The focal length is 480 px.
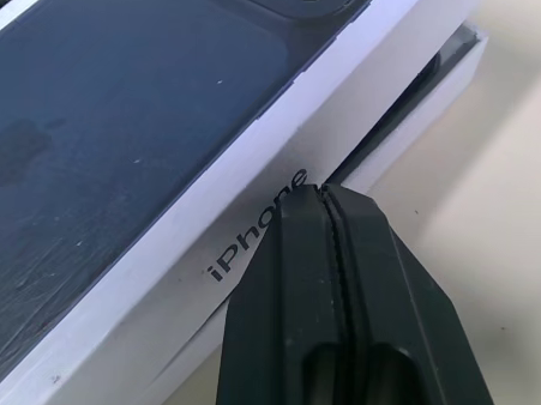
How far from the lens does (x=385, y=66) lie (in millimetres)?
99

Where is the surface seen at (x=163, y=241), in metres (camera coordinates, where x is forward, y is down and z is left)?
(0.085, 0.007, 0.019)

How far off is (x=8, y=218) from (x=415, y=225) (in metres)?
0.10

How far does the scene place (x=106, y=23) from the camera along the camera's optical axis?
0.371 ft

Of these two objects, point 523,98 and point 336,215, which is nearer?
point 336,215

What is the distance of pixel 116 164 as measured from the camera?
9.4 cm

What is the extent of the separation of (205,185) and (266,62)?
29 millimetres

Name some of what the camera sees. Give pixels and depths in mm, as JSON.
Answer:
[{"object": "white box", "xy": [452, 72], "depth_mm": 123}]

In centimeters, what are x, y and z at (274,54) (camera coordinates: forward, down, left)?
(9.7, -3.1, -0.1)

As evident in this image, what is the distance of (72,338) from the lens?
0.08m

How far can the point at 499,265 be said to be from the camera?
0.12 m

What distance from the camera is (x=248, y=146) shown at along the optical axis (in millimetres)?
89

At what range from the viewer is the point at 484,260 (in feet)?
0.41

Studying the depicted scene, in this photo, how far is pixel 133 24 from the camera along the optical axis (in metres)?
0.11

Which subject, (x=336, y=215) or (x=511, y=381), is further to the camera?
(x=511, y=381)

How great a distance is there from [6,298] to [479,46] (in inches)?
5.00

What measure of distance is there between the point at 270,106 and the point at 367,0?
0.03m
